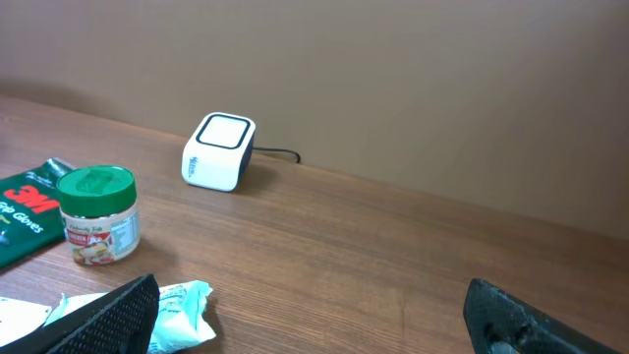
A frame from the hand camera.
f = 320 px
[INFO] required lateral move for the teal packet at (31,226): Left
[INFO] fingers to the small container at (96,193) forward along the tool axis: 18.8 cm
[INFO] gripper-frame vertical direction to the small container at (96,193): Down
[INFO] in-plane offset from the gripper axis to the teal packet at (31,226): Left: 29.7 cm / down: 11.6 cm
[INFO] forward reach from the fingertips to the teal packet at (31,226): 20.7 cm
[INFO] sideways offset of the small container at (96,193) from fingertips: Left: 20.1 cm
